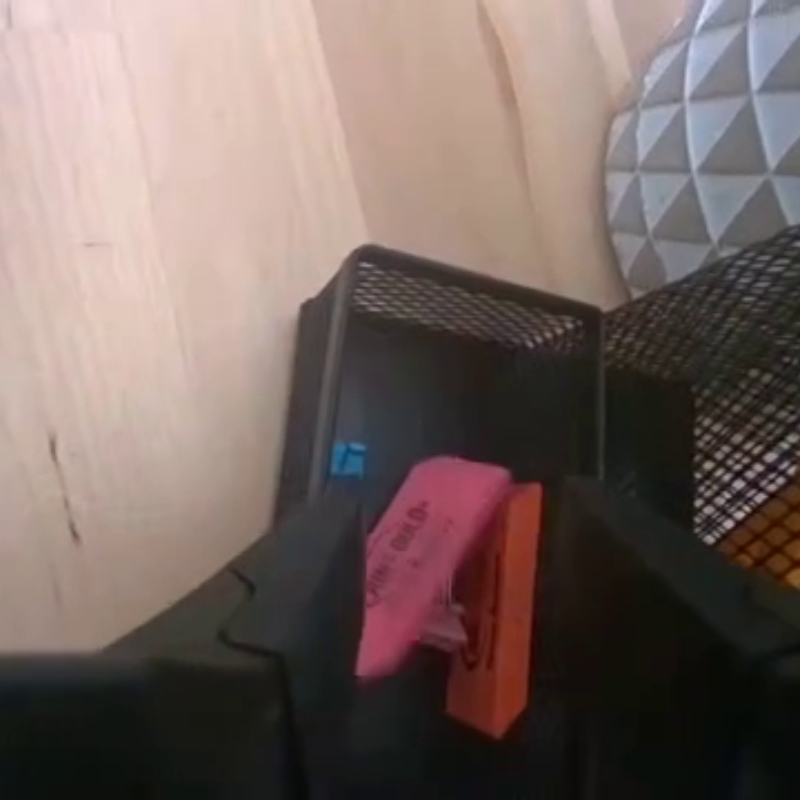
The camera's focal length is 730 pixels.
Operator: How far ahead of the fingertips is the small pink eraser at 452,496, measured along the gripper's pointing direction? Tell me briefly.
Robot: The axial distance from the jaws to the small pink eraser at 452,496 is 1.4 inches.
